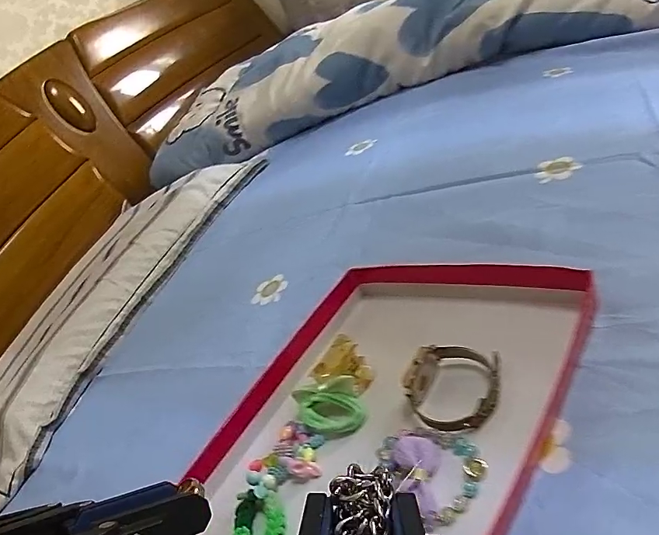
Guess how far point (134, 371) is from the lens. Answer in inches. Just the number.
21.1
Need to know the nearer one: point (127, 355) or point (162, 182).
point (127, 355)
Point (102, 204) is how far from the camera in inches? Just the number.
42.4
